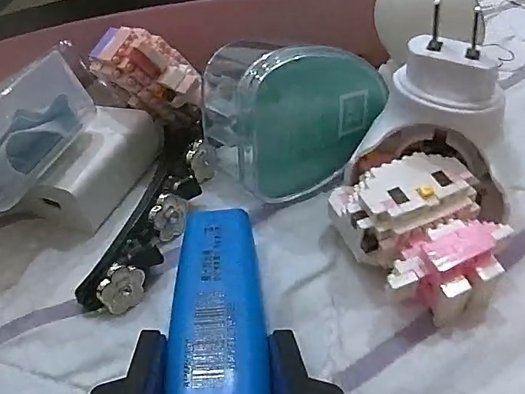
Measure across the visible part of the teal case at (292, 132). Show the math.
True span ~ 5.4 cm
Edge pixels: (288, 202), (298, 45)
Span in pixels = sqrt((298 - 288)**2 + (202 - 45)**2) = 157 px
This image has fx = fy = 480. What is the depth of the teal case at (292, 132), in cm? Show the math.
Depth = focal length * true span / span in pixels = 480 * 5.4 / 157 = 16.5 cm
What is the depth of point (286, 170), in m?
0.158
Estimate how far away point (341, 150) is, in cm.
16.8
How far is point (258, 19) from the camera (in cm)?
19.8
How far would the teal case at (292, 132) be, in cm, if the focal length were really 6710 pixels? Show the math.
Depth = focal length * true span / span in pixels = 6710 * 5.4 / 157 = 230.8 cm
